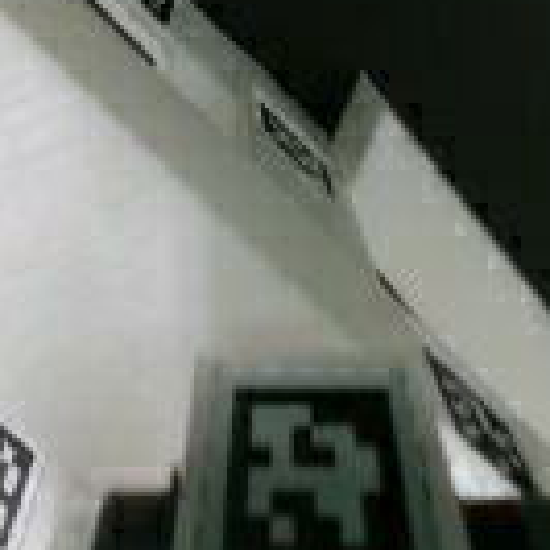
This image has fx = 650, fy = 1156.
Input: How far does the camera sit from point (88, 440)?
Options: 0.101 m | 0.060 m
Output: 0.101 m
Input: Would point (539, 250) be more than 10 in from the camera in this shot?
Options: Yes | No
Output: No
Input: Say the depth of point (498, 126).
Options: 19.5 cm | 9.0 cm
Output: 19.5 cm
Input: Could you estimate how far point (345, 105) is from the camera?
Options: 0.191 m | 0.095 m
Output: 0.191 m
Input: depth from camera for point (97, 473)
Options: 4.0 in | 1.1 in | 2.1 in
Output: 4.0 in
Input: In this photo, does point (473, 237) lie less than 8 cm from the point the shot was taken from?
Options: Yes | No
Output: No
